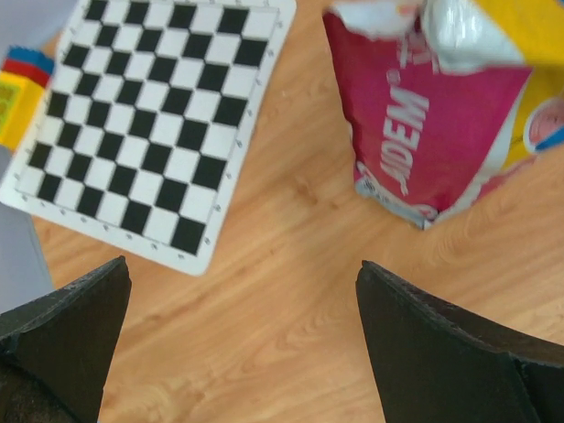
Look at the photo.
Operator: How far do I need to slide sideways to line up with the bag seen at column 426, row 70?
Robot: For the bag seen at column 426, row 70: 84 millimeters right.
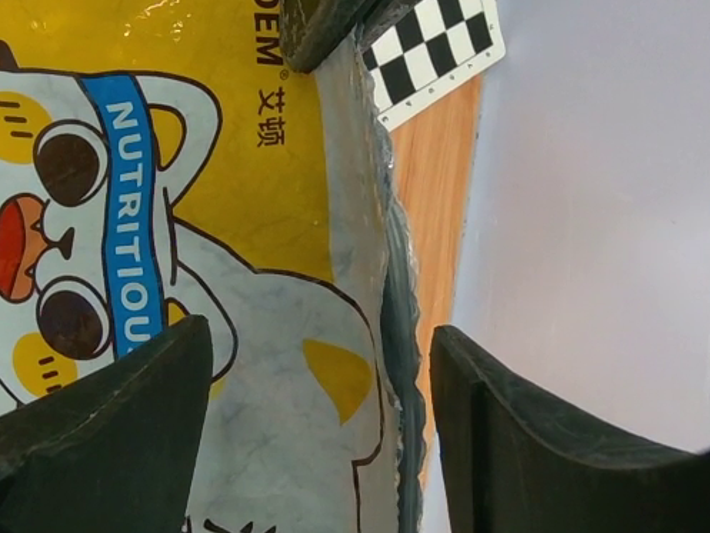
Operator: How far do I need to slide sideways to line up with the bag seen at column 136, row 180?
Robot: For the bag seen at column 136, row 180: 52 millimeters left.
